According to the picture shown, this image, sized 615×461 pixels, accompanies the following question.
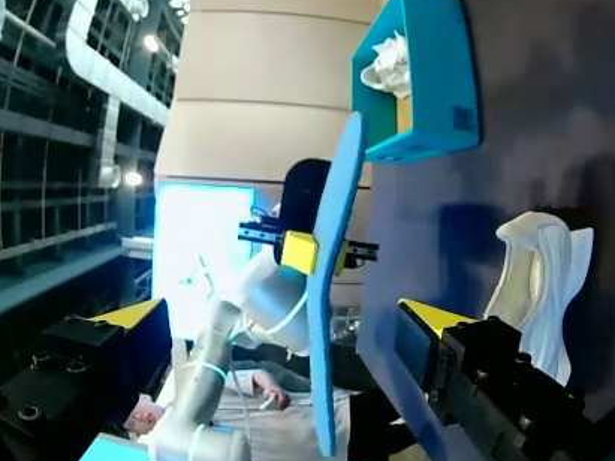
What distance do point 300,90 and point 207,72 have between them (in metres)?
0.741

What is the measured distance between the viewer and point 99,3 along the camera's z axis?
3.614 meters

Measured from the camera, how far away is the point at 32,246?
12.459 ft

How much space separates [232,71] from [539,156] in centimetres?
229.8

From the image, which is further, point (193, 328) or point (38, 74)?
point (38, 74)

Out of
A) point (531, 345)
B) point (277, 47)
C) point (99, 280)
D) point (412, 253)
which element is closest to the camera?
point (531, 345)

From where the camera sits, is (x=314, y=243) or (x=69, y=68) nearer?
(x=314, y=243)

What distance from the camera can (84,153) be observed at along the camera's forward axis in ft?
15.732

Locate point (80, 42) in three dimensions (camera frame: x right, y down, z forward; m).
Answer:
(-3.532, -2.821, 3.290)

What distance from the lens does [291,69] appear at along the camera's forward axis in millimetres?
2200

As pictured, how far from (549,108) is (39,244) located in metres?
6.121

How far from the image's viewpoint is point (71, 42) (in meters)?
3.116

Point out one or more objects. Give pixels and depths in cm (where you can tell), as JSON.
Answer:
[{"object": "shoe", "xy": [539, 273]}, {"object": "insole", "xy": [328, 271], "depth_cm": 18.9}]

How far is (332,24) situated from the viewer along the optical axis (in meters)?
2.181

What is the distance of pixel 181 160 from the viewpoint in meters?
2.004

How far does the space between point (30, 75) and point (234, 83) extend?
382.4 centimetres

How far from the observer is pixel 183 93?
211.0 cm

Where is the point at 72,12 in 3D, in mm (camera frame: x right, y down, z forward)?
(-3519, -3164, 2871)
